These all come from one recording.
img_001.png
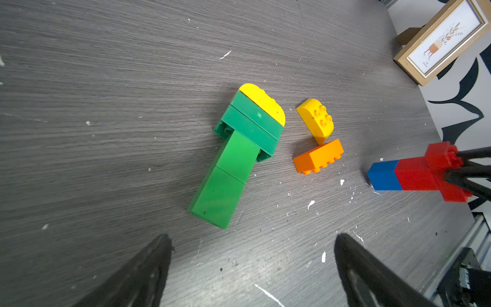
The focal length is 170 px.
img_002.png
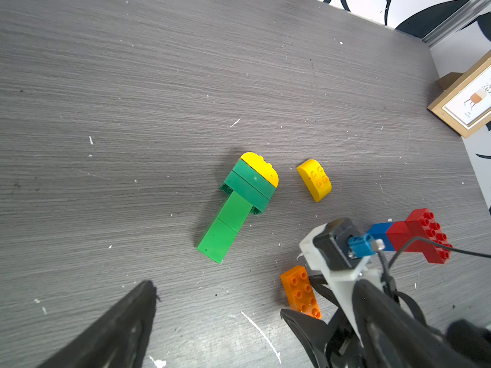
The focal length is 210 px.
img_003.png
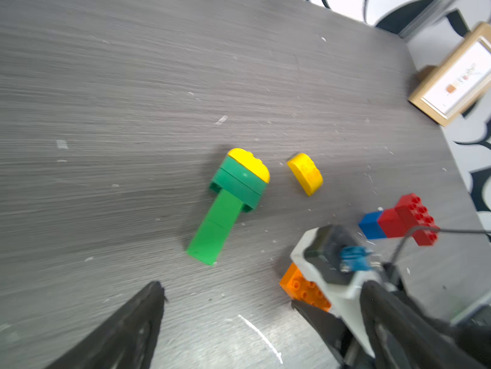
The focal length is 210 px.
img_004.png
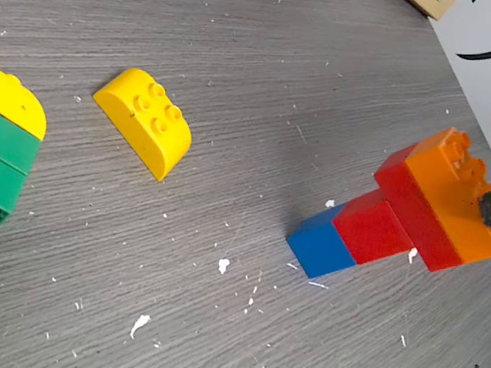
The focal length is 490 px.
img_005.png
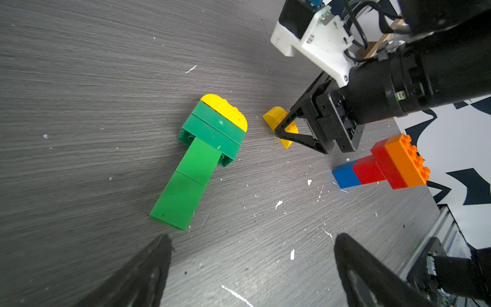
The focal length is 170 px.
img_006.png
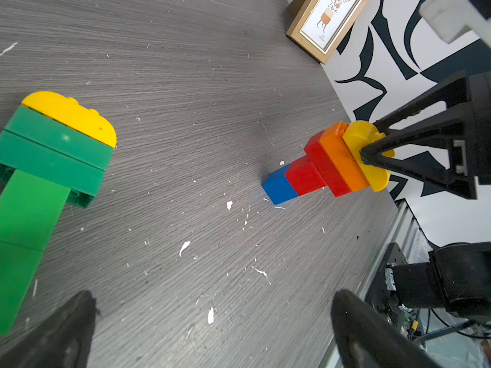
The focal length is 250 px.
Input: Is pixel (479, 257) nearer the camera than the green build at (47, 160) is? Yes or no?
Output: No.
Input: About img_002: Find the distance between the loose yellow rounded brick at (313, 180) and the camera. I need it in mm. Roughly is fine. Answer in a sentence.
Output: Relative to the camera, the loose yellow rounded brick at (313, 180) sits at a depth of 322 millimeters.
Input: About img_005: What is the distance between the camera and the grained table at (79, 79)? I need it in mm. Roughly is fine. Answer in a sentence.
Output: The distance between the lens and the grained table at (79, 79) is 169 millimeters.
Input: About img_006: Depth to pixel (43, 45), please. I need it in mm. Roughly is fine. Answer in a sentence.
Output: The camera is separated from pixel (43, 45) by 187 millimeters.
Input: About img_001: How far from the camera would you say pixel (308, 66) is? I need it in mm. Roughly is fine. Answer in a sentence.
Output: The camera is separated from pixel (308, 66) by 299 millimeters.
